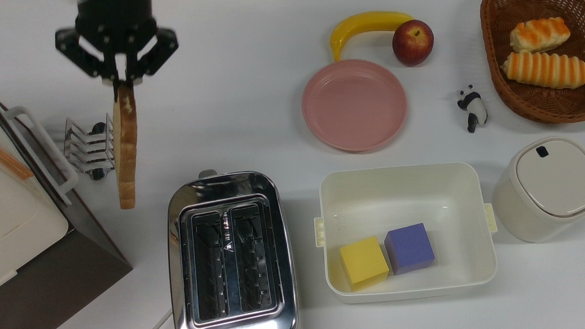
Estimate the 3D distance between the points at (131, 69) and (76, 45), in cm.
6.4
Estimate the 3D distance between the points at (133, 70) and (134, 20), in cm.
8.9
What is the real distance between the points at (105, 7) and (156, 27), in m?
0.074
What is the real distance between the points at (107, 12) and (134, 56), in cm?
7.8
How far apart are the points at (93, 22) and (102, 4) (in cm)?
2.8
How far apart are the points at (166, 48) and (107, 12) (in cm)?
9.1
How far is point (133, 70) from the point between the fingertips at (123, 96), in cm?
5.4
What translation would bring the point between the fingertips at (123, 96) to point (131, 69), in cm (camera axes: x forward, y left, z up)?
-4.1, -2.8, 2.7
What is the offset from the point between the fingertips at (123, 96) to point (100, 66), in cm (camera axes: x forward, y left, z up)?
-4.9, 0.5, 2.8
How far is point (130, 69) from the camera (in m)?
0.600
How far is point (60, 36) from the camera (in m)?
0.549
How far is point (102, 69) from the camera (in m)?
0.593
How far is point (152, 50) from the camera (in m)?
0.609
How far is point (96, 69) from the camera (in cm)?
58.6
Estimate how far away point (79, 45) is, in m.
0.562
